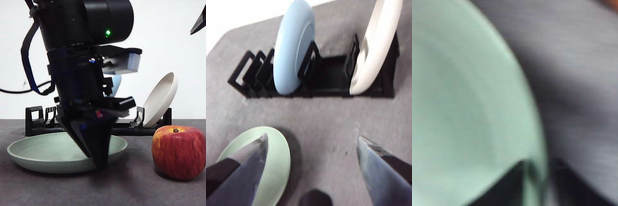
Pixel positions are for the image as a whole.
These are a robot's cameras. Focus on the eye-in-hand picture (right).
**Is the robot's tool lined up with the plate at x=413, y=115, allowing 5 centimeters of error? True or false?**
false

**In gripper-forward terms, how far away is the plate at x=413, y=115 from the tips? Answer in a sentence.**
For the fingertips to be even with the plate at x=413, y=115, the arm must advance 2.5 centimeters.

